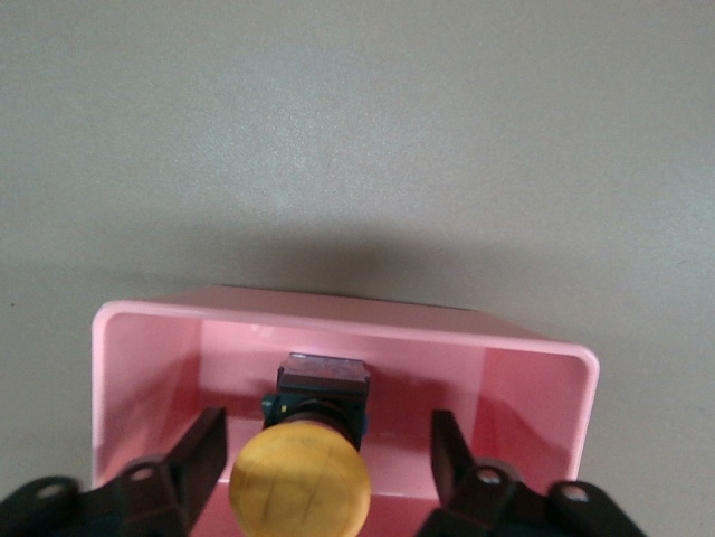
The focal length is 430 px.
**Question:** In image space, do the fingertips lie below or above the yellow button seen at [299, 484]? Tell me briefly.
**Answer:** The fingertips appear above the yellow button seen at [299, 484] in the 2D image.

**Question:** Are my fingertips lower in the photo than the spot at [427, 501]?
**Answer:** No.

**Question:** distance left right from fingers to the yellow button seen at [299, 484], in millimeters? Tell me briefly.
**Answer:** Roughly 5 mm to the left for the yellow button seen at [299, 484].

